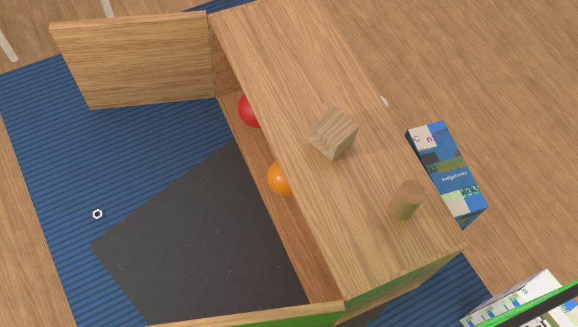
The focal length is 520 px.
Prompt: Could you figure out which of the point at x=278, y=90 and the cylinder at x=407, y=199 is farther away?
Response: Comparing the cylinder at x=407, y=199 and the point at x=278, y=90, the more distant object is the point at x=278, y=90.

Prompt: Which sits closer to the camera, the point at x=265, y=143 or the block at x=333, y=133, in this frame?
Response: Looking at the point at x=265, y=143 and the block at x=333, y=133, what sits nearer the lens is the block at x=333, y=133.

Prompt: Is the camera closer to the point at x=280, y=237 than to the point at x=3, y=263? Yes or no?
Response: Yes.

Prompt: What distance is there between the block at x=333, y=133 and the cylinder at x=407, y=199?
Response: Between the block at x=333, y=133 and the cylinder at x=407, y=199, the distance is 13.3 centimetres.

Prompt: Please tell me the depth of the point at x=377, y=205 as seen from the camera.
Response: The photo places the point at x=377, y=205 at a depth of 71.0 centimetres.

Prompt: how far away is the point at x=576, y=21 from the camera in this shot
Response: The z-distance from the camera to the point at x=576, y=21 is 217.1 centimetres.

Prompt: What's the range from the camera to the point at x=344, y=319?
Response: In camera coordinates, the point at x=344, y=319 has a depth of 84.8 centimetres.

Prompt: Taking depth into account, what's the distance between the point at x=265, y=143 and the point at x=278, y=90?
Response: The distance separating the point at x=265, y=143 and the point at x=278, y=90 is roughly 23.3 centimetres.

